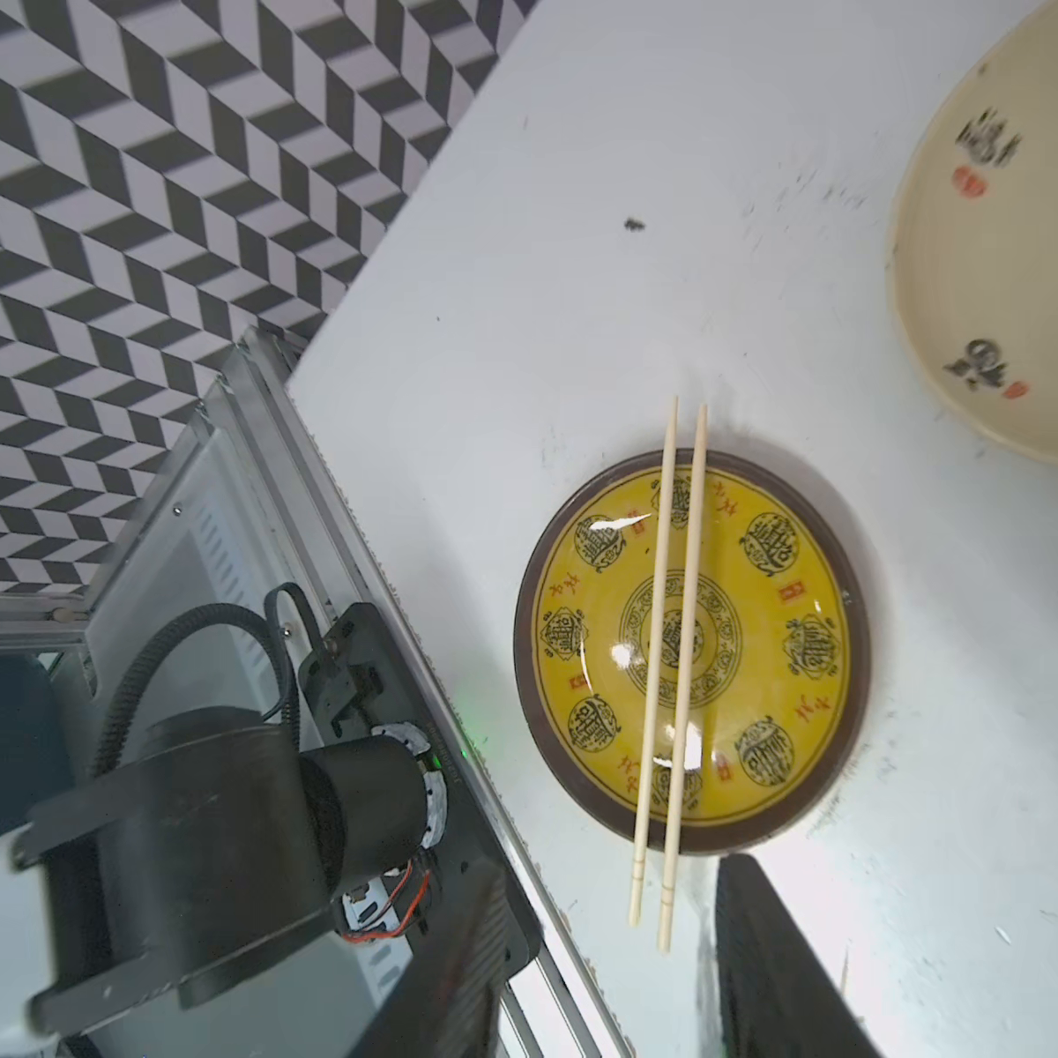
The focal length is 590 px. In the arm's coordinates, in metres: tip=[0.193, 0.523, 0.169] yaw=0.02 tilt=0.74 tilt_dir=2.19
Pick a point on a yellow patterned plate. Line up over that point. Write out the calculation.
Yellow patterned plate: pixel (781, 622)
Going straight down, the gripper lands at: (755, 738)
Error right in the image ≈ 0.011 m
Error up in the image ≈ 0.042 m
Image right, in the arm's axes = (cos(yaw), sin(yaw)) = (cos(0.02), sin(0.02)) = (1.000, 0.020)
Image up, in the arm's axes = (-sin(yaw), cos(yaw)) = (-0.020, 1.000)
Move = error right × image right + error up × image up = 0.011 × (1.000, 0.020) + 0.042 × (-0.020, 1.000) = (0.010, 0.042) m
New position = tip + move = (0.193, 0.523) + (0.010, 0.042) = (0.203, 0.565) m
Distance to move = √(0.010² + 0.042²) = 0.043 m
Lined up to begin with (within 0.02 m)? 0.043 ≥ 0.02, so no
